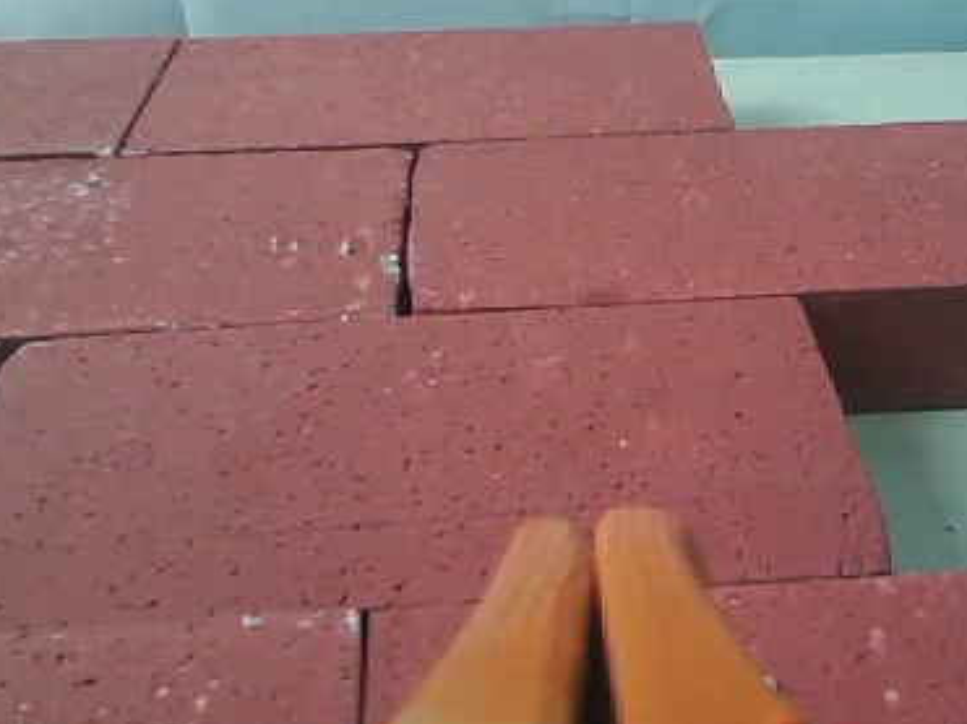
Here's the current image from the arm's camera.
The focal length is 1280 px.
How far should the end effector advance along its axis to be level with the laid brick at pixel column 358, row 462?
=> 200 mm
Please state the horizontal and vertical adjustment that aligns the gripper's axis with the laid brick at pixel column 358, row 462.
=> left: 62 mm, down: 94 mm
